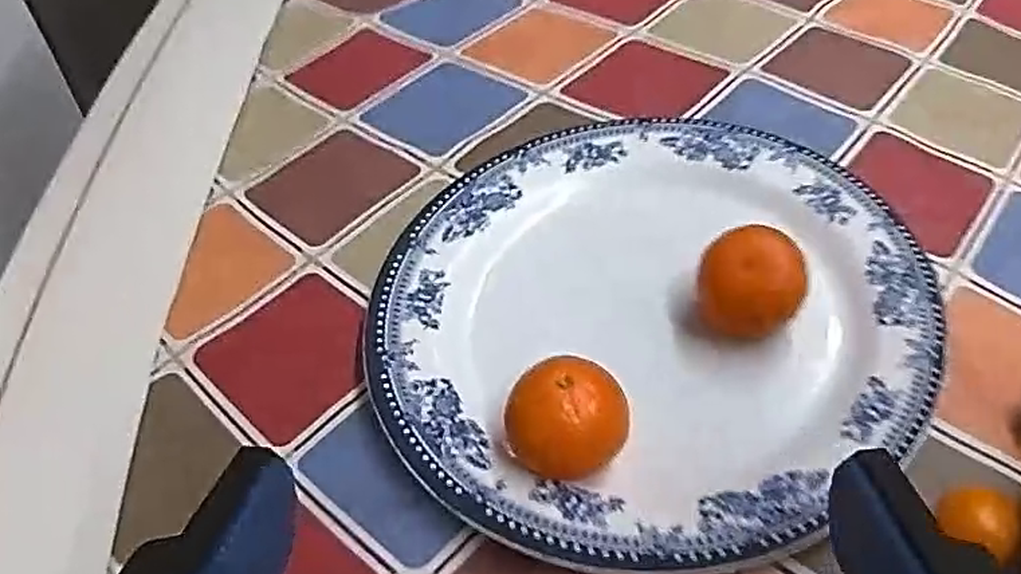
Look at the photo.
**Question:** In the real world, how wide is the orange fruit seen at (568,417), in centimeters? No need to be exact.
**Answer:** About 4 cm

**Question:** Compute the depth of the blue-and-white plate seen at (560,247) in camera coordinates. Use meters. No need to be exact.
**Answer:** About 0.34 m

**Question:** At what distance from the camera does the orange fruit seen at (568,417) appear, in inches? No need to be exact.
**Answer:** About 10 in

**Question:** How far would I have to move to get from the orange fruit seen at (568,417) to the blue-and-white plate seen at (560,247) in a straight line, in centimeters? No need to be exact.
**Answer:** About 11 cm

